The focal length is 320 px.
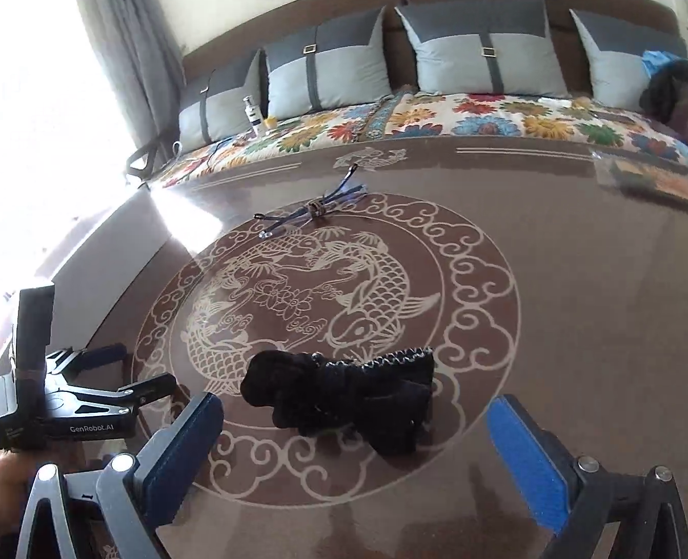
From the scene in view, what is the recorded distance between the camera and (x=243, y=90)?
4.126ft

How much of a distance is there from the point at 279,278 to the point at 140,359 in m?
0.167

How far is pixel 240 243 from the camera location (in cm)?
36.0

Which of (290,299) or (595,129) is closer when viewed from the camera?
(290,299)

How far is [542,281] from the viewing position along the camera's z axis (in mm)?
202

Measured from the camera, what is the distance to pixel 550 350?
162mm

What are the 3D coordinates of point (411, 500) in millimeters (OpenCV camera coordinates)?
(33, 109, 126)

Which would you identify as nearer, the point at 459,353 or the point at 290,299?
the point at 459,353

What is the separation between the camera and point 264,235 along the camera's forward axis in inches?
13.42

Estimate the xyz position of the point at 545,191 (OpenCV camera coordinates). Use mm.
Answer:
(216, -100, 283)

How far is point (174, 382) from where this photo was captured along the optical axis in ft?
0.705

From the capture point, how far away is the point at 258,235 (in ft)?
1.185

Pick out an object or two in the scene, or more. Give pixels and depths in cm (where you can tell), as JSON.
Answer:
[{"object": "clear packet", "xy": [655, 183]}, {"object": "black velvet pouch", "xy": [348, 398], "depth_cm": 14.3}]

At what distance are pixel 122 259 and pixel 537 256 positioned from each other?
1.637 feet

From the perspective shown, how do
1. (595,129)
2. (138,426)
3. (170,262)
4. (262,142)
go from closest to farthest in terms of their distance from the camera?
1. (138,426)
2. (170,262)
3. (595,129)
4. (262,142)

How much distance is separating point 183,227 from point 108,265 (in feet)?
0.481

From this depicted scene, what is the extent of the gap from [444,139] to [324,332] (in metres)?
0.376

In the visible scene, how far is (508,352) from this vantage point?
17.2 cm
